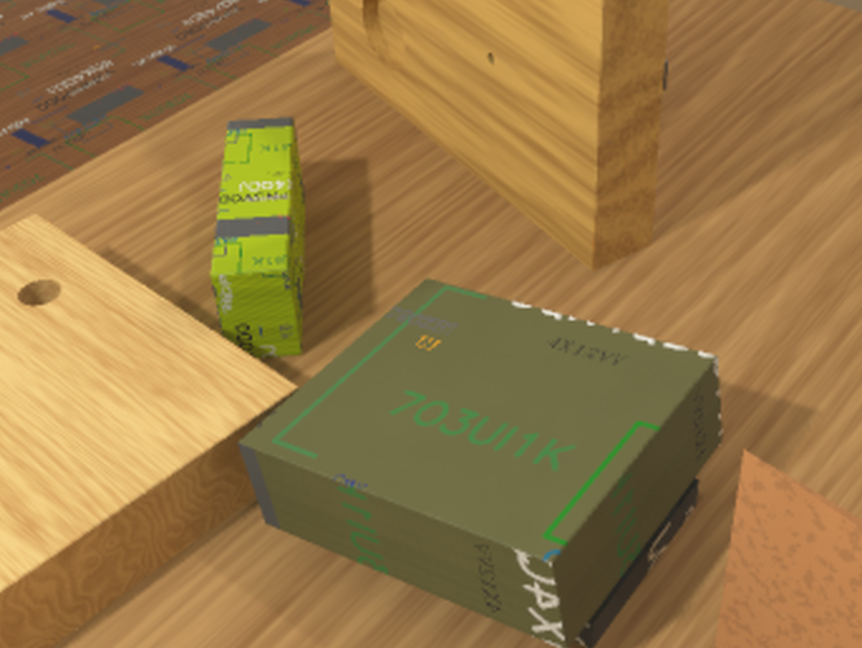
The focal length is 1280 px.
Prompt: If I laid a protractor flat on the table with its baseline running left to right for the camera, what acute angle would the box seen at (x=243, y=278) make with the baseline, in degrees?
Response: 86

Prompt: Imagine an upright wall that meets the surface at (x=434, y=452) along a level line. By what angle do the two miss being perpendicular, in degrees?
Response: 9

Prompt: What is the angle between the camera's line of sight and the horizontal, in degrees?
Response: 40

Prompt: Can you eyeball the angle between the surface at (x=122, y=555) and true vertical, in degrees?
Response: 0

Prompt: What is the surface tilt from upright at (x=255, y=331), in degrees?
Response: 0

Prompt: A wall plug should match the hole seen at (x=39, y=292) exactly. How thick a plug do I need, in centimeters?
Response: 1.5

